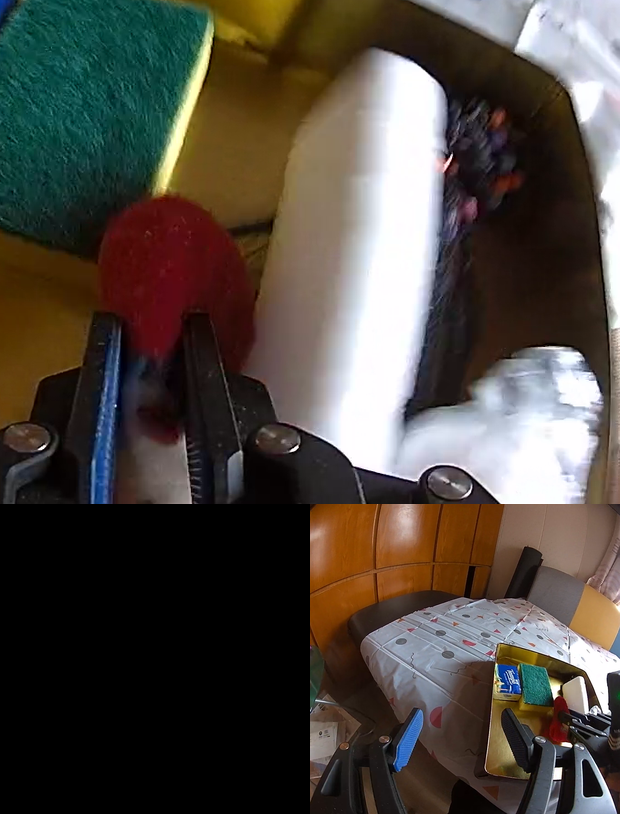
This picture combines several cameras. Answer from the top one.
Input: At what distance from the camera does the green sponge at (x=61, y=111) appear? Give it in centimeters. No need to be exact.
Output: about 15 centimeters
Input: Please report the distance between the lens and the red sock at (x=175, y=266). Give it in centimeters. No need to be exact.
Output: about 12 centimeters
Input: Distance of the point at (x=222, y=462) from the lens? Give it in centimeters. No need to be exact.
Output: about 8 centimeters
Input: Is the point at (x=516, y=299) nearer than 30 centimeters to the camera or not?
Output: yes
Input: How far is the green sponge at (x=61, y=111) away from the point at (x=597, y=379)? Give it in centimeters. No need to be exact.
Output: about 18 centimeters
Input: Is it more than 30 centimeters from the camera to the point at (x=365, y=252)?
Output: no
